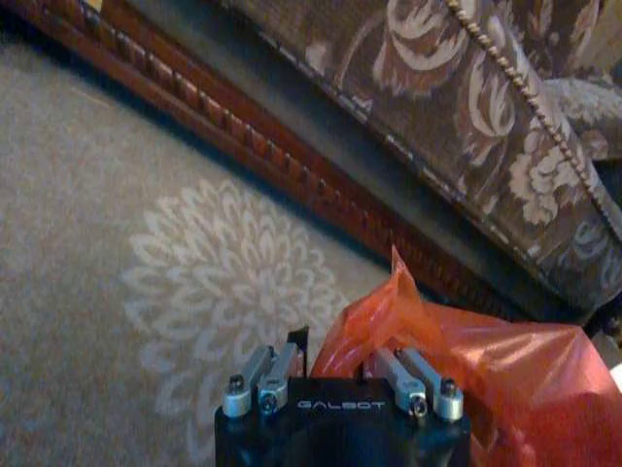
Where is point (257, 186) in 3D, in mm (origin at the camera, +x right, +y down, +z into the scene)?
(-126, -83, 686)

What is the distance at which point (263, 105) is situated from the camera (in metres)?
0.54

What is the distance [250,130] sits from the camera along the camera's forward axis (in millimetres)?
543

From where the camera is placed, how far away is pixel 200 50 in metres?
0.48

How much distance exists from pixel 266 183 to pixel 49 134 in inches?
15.00

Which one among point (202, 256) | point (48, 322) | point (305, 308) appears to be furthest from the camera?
point (305, 308)

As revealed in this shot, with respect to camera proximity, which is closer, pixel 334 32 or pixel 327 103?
pixel 334 32

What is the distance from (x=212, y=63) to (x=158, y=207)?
0.19 metres

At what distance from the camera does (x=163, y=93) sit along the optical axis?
485mm

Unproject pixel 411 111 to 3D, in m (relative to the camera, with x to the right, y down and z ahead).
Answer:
(0.146, -0.143, 0.480)

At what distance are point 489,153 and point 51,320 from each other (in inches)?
25.35

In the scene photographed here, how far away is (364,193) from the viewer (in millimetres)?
662

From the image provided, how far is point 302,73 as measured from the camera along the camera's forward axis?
44.5cm

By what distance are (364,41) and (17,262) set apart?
45.6 centimetres

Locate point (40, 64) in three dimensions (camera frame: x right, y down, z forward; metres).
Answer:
(-0.427, -0.201, 0.489)

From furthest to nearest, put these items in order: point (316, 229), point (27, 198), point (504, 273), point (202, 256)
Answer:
point (504, 273), point (316, 229), point (202, 256), point (27, 198)

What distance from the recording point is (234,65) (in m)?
0.50

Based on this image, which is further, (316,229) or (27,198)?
(316,229)

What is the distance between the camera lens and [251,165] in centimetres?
56.8

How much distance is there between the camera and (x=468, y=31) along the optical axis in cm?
45.4

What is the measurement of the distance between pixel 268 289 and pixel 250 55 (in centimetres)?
29.3

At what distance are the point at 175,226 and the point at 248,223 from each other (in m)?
0.15
